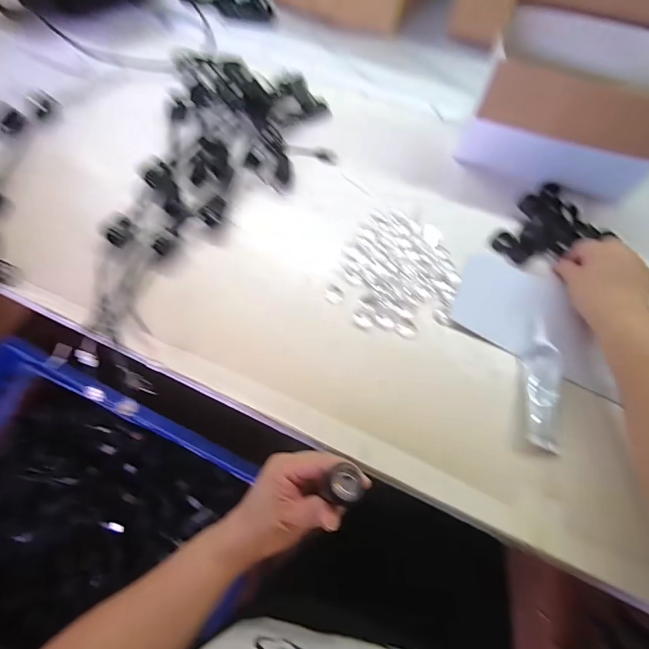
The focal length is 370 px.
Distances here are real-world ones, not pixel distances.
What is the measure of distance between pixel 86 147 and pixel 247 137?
0.255m

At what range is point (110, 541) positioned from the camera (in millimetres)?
667

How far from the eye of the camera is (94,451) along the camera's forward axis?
0.717m

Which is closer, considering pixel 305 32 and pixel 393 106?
pixel 393 106

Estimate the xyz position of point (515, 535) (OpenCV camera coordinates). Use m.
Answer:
(0.165, 0.183, 0.318)

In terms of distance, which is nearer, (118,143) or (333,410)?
(333,410)

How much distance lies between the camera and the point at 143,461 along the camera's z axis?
2.349ft

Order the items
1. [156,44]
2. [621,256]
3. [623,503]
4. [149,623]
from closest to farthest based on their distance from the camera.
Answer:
[149,623], [623,503], [621,256], [156,44]

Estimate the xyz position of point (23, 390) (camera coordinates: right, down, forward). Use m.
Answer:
(-0.619, 0.135, 0.739)

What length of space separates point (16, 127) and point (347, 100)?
0.490m

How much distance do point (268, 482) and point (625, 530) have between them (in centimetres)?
32.1

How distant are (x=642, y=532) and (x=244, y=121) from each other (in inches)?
26.19

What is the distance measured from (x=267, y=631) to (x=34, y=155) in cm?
63.0

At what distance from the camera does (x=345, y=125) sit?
57.4cm

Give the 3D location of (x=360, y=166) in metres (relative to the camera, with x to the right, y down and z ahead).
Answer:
(0.052, -0.226, 0.533)

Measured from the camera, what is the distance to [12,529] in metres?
0.656

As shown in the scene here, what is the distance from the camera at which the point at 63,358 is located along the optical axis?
38.4 cm

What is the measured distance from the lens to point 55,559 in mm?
655

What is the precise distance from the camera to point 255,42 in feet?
2.247

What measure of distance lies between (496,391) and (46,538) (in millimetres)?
816

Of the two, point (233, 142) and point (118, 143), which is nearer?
point (233, 142)

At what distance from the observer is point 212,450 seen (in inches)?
25.33

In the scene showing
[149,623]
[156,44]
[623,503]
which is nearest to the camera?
[149,623]
